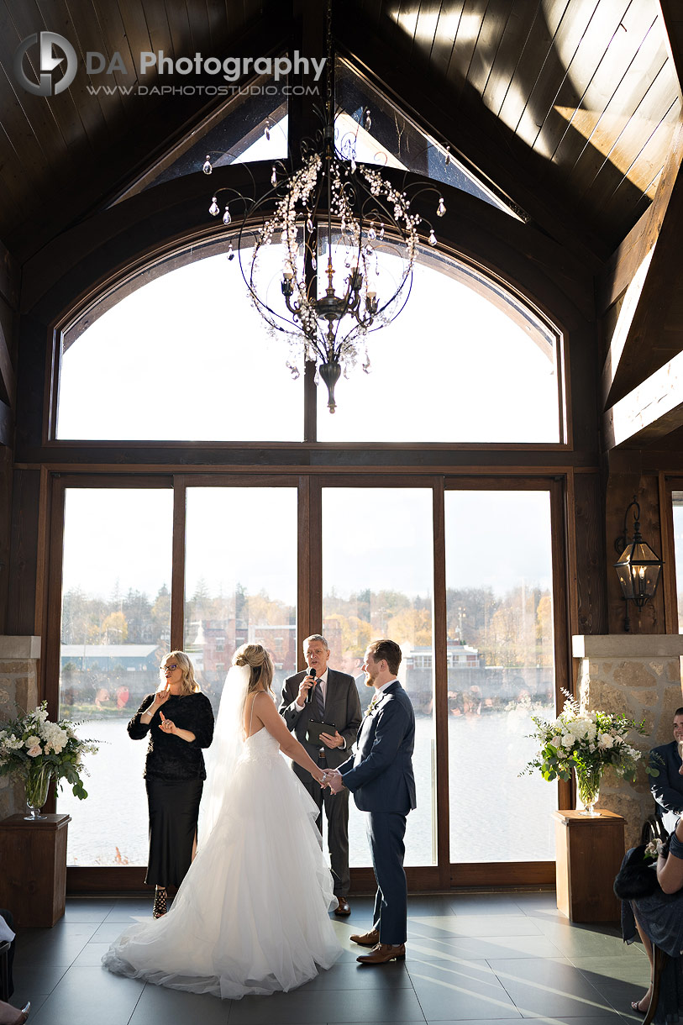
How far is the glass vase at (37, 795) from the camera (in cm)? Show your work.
Opposite edges: (40, 765), (30, 820)
Real span ≈ 31.1 cm
Span in the image = √((40 − 30)² + (820 − 765)²) = 56 px
Focal length ≈ 880 px
Depth = focal length × real span / span in the image = 880 × 31.1 / 56 = 488.7 cm
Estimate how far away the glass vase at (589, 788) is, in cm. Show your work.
Opposite edges: (590, 767), (590, 815)
Real span ≈ 27.6 cm
Span in the image = 815 − 767 = 48 px
Depth = focal length × real span / span in the image = 880 × 27.6 / 48 = 506.0 cm
